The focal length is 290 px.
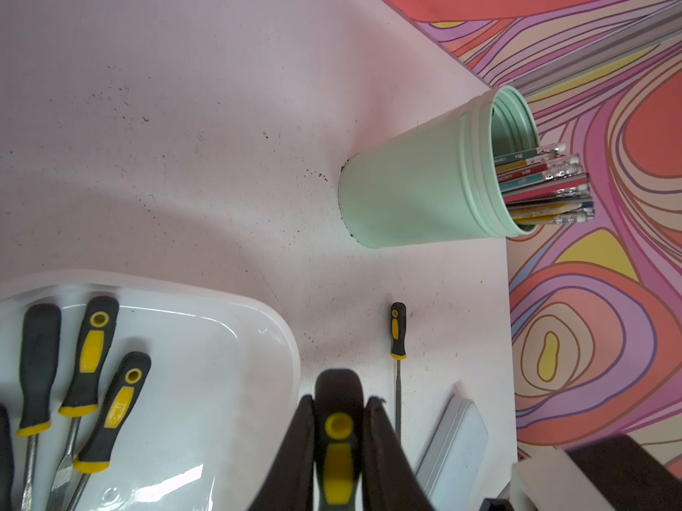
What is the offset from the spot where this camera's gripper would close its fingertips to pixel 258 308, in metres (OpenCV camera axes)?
(-0.049, -0.019, 0.078)

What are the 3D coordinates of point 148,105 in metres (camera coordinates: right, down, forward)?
(-0.135, -0.099, 0.197)

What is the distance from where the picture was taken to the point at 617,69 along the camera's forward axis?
498 mm

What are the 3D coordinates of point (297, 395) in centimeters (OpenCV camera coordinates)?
(-2.9, 8.8, 19.2)

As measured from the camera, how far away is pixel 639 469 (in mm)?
105

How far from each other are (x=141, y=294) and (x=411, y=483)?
0.635 ft

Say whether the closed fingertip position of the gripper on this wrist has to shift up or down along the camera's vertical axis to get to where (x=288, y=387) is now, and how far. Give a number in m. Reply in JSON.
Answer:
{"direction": "down", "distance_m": 0.034}

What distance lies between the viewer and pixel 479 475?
462 millimetres

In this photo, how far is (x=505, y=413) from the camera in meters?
0.536

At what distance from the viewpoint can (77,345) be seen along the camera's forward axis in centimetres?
16.0

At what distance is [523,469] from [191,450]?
0.206 metres

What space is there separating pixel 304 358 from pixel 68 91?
0.245 m

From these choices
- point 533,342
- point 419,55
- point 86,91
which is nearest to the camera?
point 86,91

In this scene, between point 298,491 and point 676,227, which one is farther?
point 676,227

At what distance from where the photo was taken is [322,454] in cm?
7.7

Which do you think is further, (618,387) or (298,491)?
(618,387)

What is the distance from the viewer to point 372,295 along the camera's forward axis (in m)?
0.328

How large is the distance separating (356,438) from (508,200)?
211mm

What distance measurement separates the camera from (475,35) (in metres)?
0.471

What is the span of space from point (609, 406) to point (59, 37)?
812 millimetres

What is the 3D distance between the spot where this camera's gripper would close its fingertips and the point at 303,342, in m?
0.176

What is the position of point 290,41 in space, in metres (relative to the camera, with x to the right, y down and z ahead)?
(-0.050, -0.195, 0.275)

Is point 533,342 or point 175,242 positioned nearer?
point 175,242

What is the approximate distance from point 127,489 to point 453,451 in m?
0.349

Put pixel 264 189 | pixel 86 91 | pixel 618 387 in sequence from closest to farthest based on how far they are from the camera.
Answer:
1. pixel 86 91
2. pixel 264 189
3. pixel 618 387

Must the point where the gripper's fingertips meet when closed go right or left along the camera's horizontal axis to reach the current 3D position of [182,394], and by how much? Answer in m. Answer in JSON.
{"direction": "left", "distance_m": 0.111}

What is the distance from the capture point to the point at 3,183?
6.00 inches
